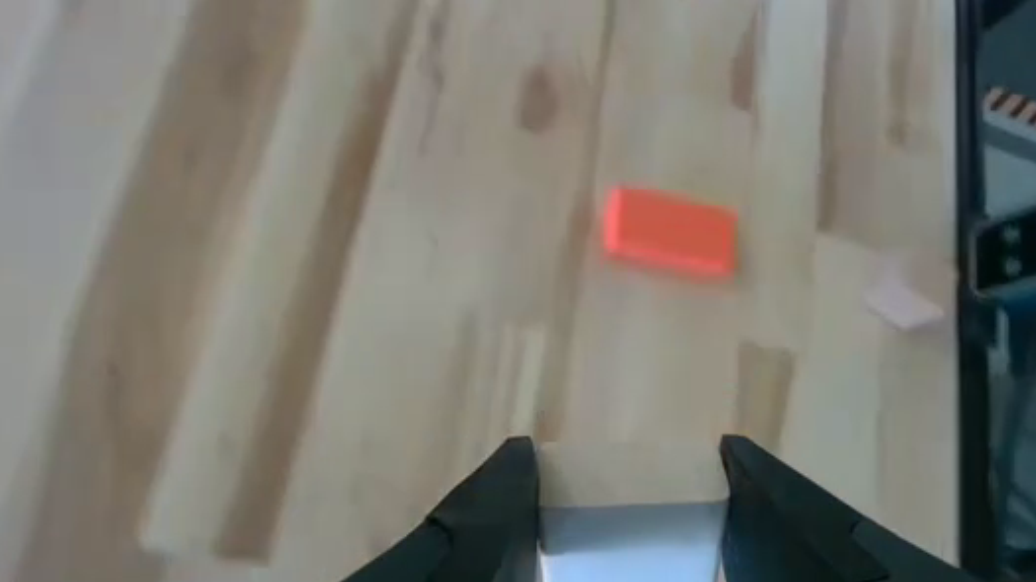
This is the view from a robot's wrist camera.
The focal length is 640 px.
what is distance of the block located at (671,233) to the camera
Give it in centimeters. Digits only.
29.6
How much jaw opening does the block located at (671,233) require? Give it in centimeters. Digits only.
3.5
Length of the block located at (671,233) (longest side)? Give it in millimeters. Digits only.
64
